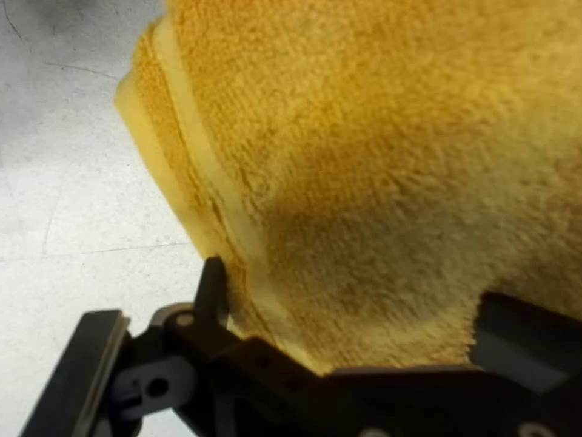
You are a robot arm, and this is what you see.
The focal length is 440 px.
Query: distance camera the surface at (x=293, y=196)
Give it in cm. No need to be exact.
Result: 13 cm
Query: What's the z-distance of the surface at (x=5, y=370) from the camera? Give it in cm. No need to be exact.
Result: 112 cm
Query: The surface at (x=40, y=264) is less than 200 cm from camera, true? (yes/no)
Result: yes
